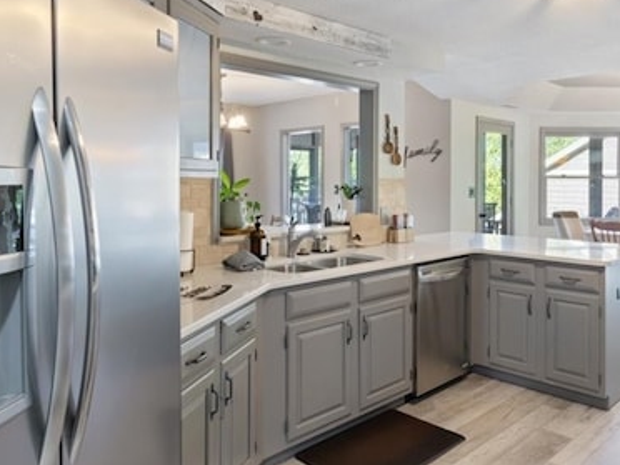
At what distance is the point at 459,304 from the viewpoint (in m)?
3.56

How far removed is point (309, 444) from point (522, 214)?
5178mm

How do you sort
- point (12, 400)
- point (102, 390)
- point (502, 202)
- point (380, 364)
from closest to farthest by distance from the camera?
point (12, 400) < point (102, 390) < point (380, 364) < point (502, 202)

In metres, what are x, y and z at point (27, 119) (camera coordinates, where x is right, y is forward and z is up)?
(-0.52, 0.97, 0.21)

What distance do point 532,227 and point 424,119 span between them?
2.74 metres

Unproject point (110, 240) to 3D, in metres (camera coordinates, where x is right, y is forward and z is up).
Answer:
(-0.46, 1.25, -0.02)

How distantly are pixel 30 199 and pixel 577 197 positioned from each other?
7.57 meters

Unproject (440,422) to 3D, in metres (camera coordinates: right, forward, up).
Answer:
(0.76, 3.06, -1.08)

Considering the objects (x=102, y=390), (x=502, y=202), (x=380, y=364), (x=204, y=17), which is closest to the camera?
(x=102, y=390)

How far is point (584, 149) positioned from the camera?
7097 millimetres

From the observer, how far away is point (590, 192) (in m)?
7.14

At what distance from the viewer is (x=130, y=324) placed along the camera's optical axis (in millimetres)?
1348

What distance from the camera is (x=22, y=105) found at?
3.16ft

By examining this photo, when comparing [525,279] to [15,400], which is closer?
[15,400]

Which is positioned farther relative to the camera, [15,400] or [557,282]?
[557,282]

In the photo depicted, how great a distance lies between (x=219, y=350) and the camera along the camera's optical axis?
6.85ft

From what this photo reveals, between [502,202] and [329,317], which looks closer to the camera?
[329,317]

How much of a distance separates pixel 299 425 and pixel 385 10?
2314 mm

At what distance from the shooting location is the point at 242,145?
7.99m

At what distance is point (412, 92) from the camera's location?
5460mm

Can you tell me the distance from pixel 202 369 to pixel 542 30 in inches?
119

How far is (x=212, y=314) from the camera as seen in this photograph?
6.48 feet

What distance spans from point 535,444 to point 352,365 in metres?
1.04
